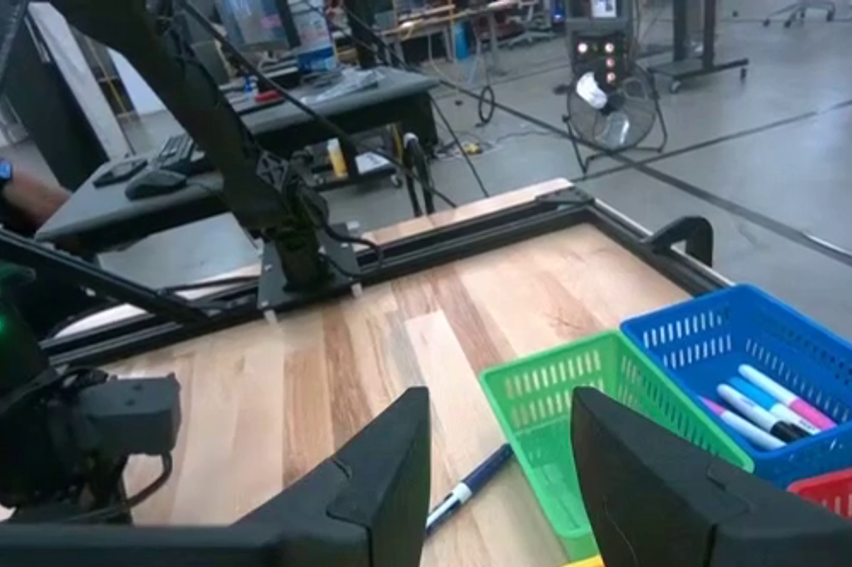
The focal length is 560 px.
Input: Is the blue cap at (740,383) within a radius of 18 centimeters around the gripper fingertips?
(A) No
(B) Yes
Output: A
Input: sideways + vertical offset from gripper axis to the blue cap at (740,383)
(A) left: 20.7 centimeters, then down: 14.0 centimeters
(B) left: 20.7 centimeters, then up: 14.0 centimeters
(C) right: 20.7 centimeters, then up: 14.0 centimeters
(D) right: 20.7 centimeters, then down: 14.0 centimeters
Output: D
